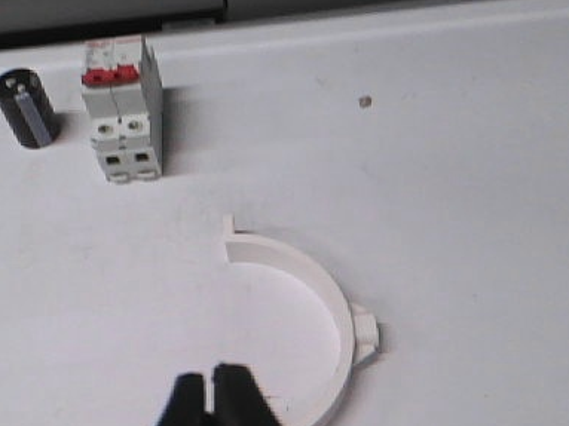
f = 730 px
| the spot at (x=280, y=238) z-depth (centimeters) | 41.7 |
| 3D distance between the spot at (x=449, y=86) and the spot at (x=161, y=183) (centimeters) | 19.1 |
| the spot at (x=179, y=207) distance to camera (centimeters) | 43.4 |
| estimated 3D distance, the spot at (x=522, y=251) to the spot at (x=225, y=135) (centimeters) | 18.7 |
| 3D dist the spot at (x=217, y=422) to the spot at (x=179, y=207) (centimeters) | 34.5 |
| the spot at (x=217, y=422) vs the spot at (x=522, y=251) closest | spot at (x=217, y=422) |
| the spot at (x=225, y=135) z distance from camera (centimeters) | 46.5 |
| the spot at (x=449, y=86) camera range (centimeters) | 47.7 |
